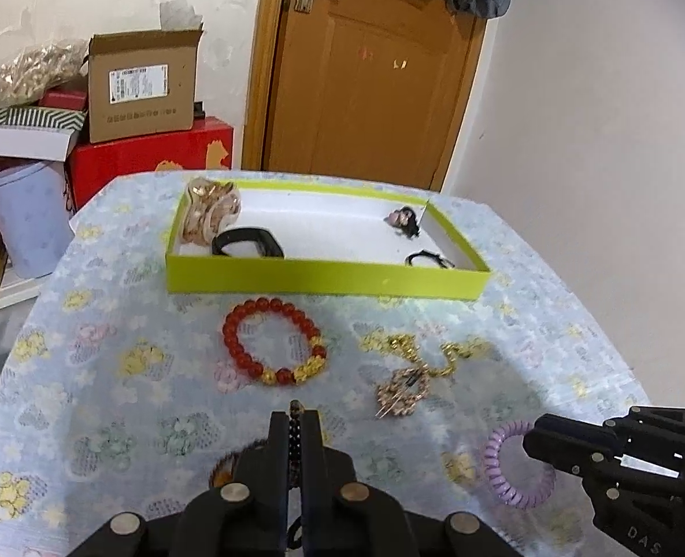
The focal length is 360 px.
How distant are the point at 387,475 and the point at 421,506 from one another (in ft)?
0.086

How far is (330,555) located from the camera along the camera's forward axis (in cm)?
5.4

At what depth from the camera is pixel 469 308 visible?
318mm

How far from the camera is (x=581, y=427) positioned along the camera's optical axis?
15.3 centimetres

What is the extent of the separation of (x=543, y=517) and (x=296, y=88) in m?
1.080

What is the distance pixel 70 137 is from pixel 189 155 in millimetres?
303

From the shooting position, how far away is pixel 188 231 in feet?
0.926

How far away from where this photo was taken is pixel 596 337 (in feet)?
1.125

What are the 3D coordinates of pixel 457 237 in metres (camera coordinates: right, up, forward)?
(0.125, 0.046, 0.369)

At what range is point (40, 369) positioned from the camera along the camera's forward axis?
159 millimetres

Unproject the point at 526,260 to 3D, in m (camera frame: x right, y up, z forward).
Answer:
(0.259, 0.032, 0.450)

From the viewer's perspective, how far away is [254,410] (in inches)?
7.16

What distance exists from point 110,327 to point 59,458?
0.102 m

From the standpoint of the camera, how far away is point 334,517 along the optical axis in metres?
0.062

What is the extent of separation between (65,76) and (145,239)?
1.743ft

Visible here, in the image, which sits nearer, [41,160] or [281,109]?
[41,160]

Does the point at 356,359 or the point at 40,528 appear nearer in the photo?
the point at 40,528

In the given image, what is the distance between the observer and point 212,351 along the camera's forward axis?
0.688 ft

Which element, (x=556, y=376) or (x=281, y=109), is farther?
(x=281, y=109)

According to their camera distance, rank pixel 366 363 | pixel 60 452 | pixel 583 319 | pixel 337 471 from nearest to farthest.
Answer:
pixel 337 471 < pixel 60 452 < pixel 366 363 < pixel 583 319

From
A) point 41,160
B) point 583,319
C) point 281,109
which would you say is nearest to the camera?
point 583,319

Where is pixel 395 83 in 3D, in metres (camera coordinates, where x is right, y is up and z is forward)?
(0.203, 0.688, 1.105)

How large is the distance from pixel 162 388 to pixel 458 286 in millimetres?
253
